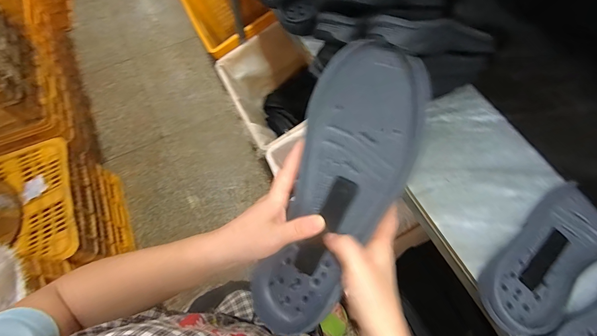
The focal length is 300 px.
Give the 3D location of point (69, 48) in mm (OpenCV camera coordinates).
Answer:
(-1380, -723, 1765)

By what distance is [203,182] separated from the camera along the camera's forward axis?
1.513 m

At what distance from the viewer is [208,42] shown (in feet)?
5.476

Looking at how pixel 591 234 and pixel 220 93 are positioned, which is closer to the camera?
pixel 591 234

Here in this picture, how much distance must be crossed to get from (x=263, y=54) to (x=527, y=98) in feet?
3.323

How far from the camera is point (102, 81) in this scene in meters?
1.738

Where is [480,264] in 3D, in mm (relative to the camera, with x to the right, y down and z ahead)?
(273, 144, 449)

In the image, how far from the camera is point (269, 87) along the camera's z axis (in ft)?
4.815

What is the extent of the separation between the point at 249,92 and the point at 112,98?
2.937ft

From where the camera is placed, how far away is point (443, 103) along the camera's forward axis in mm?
555

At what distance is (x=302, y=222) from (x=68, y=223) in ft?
3.543

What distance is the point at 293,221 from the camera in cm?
30.3

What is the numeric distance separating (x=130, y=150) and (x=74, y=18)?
1.373 m

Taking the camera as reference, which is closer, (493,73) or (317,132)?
(317,132)

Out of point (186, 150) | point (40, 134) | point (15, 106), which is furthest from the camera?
point (186, 150)

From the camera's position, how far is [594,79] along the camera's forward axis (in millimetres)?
582

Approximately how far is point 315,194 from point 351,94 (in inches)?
4.39

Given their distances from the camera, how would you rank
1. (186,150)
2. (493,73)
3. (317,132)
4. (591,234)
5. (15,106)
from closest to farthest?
(317,132) → (591,234) → (493,73) → (15,106) → (186,150)

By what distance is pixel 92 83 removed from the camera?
5.697 feet

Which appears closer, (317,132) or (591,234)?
(317,132)

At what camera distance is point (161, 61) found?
181.3 centimetres

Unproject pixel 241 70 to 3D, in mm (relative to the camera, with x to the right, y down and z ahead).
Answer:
(-245, -415, 1252)

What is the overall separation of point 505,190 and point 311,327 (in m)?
0.408
